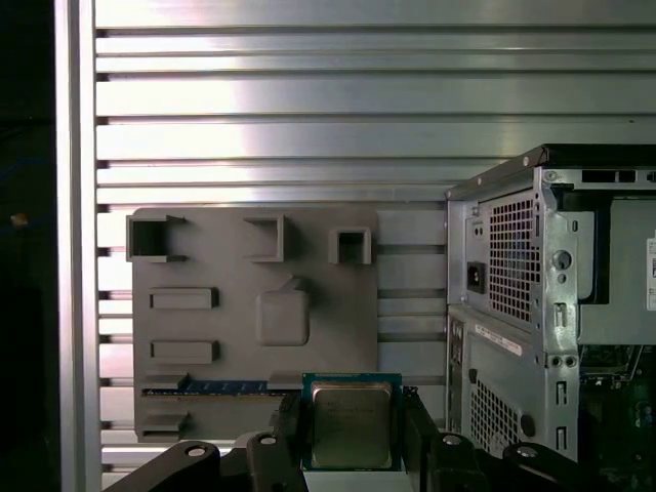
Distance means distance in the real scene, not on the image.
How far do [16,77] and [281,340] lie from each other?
4.863 feet

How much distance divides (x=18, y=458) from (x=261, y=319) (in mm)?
1498

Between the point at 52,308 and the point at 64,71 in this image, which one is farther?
the point at 52,308

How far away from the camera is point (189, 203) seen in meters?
0.369

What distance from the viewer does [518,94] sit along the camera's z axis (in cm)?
36.6

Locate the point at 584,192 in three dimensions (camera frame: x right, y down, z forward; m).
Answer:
(0.126, -0.029, 0.197)

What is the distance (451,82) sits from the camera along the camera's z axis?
367mm

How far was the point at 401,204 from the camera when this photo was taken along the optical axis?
1.208ft

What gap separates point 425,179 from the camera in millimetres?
367

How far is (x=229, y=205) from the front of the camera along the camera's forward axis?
0.369 m

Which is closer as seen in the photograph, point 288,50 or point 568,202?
point 568,202

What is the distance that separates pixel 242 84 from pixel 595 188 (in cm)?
29.5

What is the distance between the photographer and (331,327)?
0.363 m

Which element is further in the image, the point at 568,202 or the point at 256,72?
the point at 256,72

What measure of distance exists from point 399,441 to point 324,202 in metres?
0.251

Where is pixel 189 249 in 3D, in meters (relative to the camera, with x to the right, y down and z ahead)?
(-0.125, -0.001, 0.362)

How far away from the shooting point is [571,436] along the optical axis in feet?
0.639

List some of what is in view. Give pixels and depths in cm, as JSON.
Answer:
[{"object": "cpu", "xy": [350, 425], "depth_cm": 14.6}, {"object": "fixture block", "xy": [247, 308], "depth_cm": 36.2}, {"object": "ribbed aluminium tabletop", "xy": [306, 93], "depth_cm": 36.7}]
